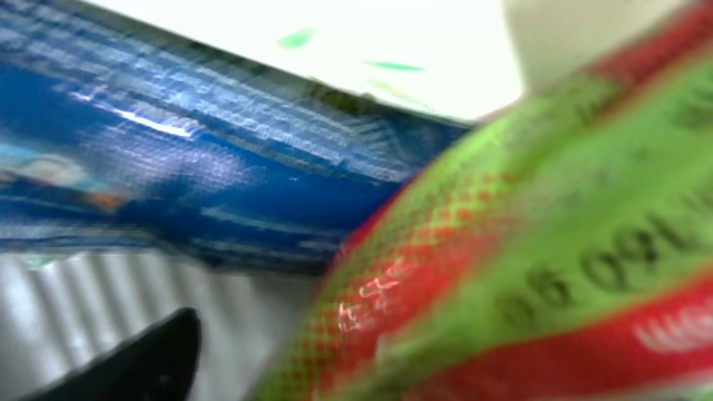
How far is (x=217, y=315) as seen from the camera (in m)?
0.116

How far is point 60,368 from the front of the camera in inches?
4.85

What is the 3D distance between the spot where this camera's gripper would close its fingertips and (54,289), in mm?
100

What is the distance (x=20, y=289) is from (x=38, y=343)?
0.064ft

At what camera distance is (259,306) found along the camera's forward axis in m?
0.116

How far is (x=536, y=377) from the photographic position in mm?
61

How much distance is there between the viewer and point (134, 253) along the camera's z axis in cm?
11.2

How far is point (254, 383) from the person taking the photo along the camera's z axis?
12.2cm

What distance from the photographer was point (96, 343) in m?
0.122

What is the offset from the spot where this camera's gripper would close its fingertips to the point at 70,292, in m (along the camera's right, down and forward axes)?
(-0.093, -0.004, 0.021)

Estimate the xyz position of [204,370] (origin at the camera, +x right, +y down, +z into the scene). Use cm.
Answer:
(-5.3, 5.8, 12.3)

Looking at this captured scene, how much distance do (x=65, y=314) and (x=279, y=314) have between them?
7.2cm

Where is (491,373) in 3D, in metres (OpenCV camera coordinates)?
(0.024, 0.031, 0.064)

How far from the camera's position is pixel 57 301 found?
11.7 centimetres

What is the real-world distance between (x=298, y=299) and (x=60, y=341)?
0.083 metres

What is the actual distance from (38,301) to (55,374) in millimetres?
27

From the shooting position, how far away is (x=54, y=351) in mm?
121

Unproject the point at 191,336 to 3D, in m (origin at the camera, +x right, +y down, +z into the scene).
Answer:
(-0.039, 0.031, 0.083)

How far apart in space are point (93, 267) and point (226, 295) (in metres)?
0.044
